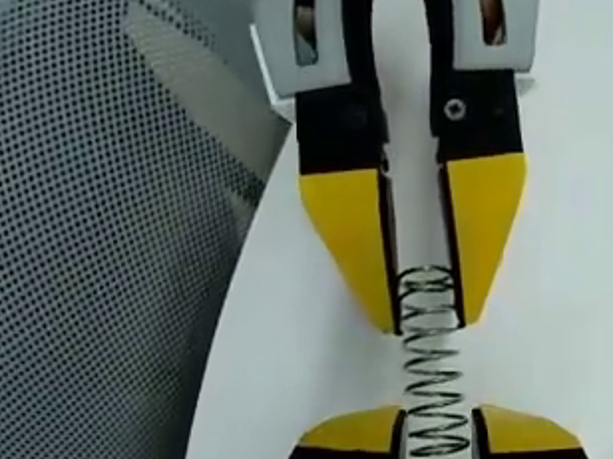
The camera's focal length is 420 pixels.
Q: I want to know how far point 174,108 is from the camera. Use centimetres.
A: 20.8 cm from the camera.
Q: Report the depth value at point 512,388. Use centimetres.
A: About 16.2 cm from the camera.
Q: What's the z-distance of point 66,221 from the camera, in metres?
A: Depth: 0.172 m.
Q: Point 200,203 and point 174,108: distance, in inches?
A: Best guess: 2.2 in.
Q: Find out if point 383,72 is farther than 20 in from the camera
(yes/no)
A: No
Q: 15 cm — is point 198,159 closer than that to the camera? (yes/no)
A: No
